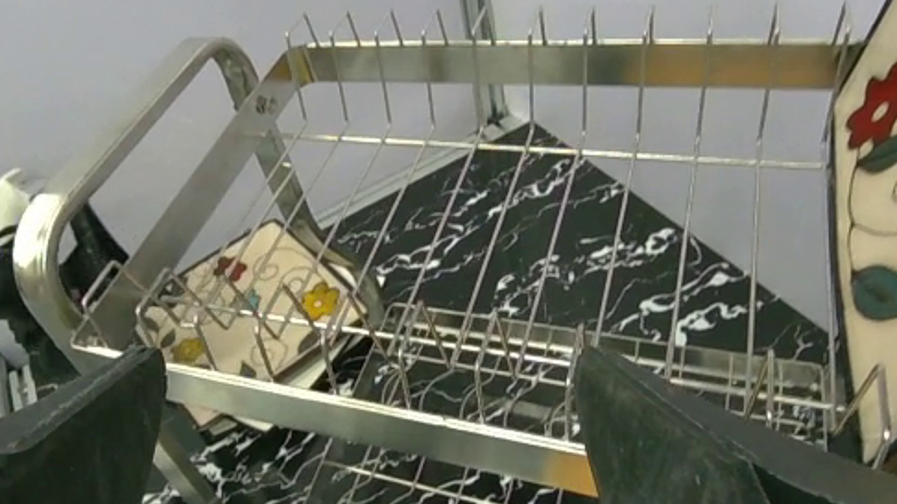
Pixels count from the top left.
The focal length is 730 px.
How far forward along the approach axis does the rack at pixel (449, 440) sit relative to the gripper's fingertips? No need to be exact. About 4 cm along the axis.
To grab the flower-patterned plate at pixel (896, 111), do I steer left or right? Pretty sure it's right.
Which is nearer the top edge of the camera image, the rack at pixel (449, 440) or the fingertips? The fingertips are nearer the top of the camera image than the rack at pixel (449, 440).
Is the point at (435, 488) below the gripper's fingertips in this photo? Yes.
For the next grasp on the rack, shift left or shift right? My answer: right.
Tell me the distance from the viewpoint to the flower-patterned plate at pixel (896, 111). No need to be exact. The camera is 30 cm from the flower-patterned plate at pixel (896, 111).
